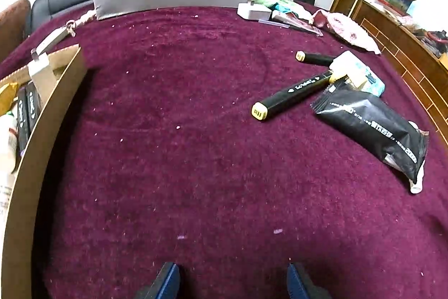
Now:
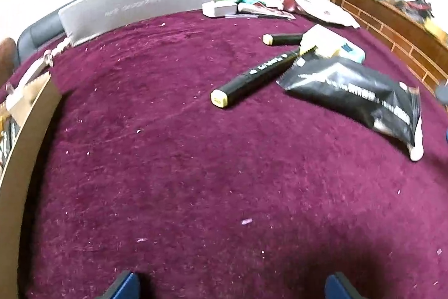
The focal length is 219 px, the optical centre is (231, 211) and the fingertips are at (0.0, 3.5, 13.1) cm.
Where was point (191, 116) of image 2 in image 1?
[231, 122]
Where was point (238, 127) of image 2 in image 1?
[274, 142]
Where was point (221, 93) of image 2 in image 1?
[262, 106]
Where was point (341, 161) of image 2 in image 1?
[355, 188]
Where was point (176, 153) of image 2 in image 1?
[217, 157]
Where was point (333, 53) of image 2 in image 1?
[360, 84]
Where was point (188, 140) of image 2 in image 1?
[228, 146]
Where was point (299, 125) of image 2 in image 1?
[325, 150]
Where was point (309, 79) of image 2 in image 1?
[339, 108]
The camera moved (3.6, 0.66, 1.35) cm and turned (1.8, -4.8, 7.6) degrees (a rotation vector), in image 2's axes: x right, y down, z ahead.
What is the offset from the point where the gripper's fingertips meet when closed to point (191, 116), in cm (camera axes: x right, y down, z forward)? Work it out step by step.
Same point in image 1: (231, 122)
Lens distortion: small
Corrected for the turn = (231, 122) rotated by (-1.8, 4.8, -7.6) degrees = (238, 129)
Disparity in x = 238 - 191 = 47 px
Pixels from centre = 238 - 231 = 7 px
Depth = (focal length × move right - pixels from centre × move ahead) / disparity = (219 × 3.6 - 7 × 1.35) / 47 = (788.4 - 9.45) / 47 = 778.95 / 47 = 16.6 cm
Right of the camera ≈ -3.3 cm
Down from the camera ≈ -7.8 cm
Offset = (right, down, depth) - fingertips = (-3.3, -7.8, 16.6) - (0.0, 3.5, 13.1) = (-3.3, -11.3, 3.5) cm
Would closing now pinch that exact spot? no
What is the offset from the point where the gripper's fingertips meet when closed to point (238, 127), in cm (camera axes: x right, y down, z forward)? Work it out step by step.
Same point in image 1: (274, 142)
Lens distortion: small
Corrected for the turn = (274, 142) rotated by (-1.8, 4.8, -7.6) degrees = (284, 142)
Disparity in x = 284 - 238 = 46 px
Pixels from centre = 284 - 231 = 53 px
Depth = (focal length × move right - pixels from centre × move ahead) / disparity = (219 × 3.6 - 53 × 1.35) / 46 = (788.4 - 71.55) / 46 = 716.85 / 46 = 15.6 cm
Right of the camera ≈ 0.6 cm
Down from the camera ≈ -6.3 cm
Offset = (right, down, depth) - fingertips = (0.6, -6.3, 15.6) - (0.0, 3.5, 13.1) = (0.6, -9.8, 2.5) cm
Would closing now pinch that exact spot? no
